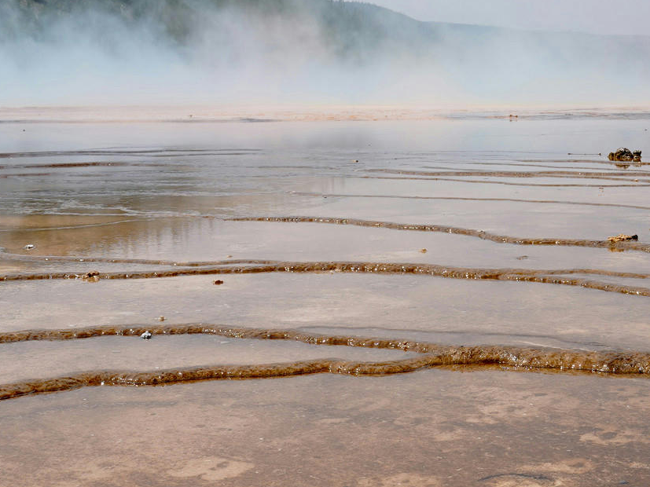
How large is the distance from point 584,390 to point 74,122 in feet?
121

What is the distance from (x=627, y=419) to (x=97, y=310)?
2.92 metres

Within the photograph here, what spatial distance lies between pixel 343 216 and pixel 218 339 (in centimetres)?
435

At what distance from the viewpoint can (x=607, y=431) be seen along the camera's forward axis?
3.05 metres

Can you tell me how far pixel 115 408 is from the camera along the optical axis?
139 inches

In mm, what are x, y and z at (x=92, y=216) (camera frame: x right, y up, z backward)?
(-2154, 253, -9120)

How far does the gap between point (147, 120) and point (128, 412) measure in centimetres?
3842

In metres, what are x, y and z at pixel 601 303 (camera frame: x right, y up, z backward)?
(1.45, -0.32, -4.88)

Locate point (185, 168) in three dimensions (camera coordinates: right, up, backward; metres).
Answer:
(-2.10, 1.15, -14.83)

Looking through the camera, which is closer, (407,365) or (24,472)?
(24,472)

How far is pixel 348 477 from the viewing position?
2750 millimetres

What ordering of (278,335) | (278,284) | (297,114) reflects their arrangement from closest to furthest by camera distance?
(278,335) → (278,284) → (297,114)

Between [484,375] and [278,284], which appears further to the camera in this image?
[278,284]

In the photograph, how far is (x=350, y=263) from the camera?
6.16 meters

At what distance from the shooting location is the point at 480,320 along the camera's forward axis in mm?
4557

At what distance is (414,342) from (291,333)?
608 mm

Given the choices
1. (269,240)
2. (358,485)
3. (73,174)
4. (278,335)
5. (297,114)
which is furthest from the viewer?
(297,114)

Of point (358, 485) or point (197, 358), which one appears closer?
point (358, 485)

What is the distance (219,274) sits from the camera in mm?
6012

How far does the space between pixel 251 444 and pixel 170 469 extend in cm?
29

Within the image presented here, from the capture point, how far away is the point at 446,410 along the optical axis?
333 cm

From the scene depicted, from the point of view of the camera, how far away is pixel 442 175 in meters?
12.7

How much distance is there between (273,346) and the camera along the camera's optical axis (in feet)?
13.9
